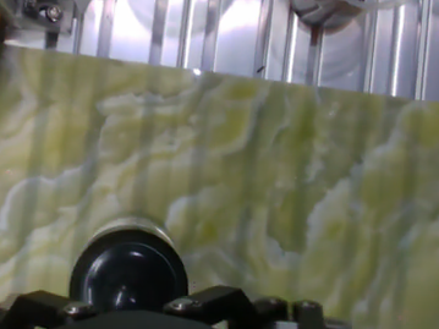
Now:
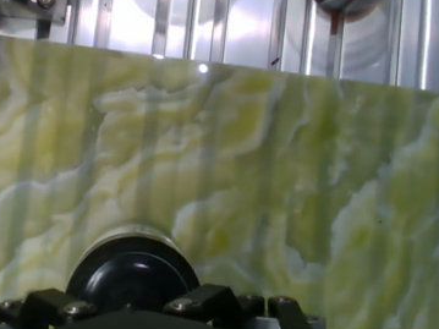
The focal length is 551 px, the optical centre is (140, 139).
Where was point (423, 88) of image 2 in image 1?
[394, 95]
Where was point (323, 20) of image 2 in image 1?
[304, 32]
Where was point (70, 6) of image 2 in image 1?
[75, 19]
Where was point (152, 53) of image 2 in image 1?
[149, 62]
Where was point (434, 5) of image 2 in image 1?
[406, 18]
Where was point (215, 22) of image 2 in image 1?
[207, 33]
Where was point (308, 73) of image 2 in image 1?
[289, 81]
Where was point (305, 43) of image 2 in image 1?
[287, 53]
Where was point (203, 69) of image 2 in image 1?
[195, 76]
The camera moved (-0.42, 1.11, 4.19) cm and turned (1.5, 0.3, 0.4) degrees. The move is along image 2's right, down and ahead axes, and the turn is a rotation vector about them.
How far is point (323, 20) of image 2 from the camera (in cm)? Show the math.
Same point in image 1: (304, 32)
Lens distortion: small
With the camera's turn undone = (304, 32) rotated by (-1.5, -0.3, -0.4) degrees = (299, 46)
Disparity in y = 46 - 20 = 26 px
Pixels from centre = 46 - 139 = -93 px
Depth = (focal length * move down - pixels from centre * move ahead) / disparity = (551 * 1.11 - (-93) * 4.19) / 26 = (611.61 - (-389.67)) / 26 = 1001.28 / 26 = 38.5 cm
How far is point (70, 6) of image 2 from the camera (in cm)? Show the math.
Same point in image 1: (75, 19)
Lens distortion: small
With the camera's turn undone = (75, 19) rotated by (-1.5, -0.3, -0.4) degrees = (72, 34)
Disparity in y = 34 - 6 = 28 px
Pixels from centre = 34 - 139 = -105 px
Depth = (focal length * move down - pixels from centre * move ahead) / disparity = (551 * 1.11 - (-105) * 4.19) / 28 = (611.61 - (-439.95)) / 28 = 1051.56 / 28 = 37.6 cm
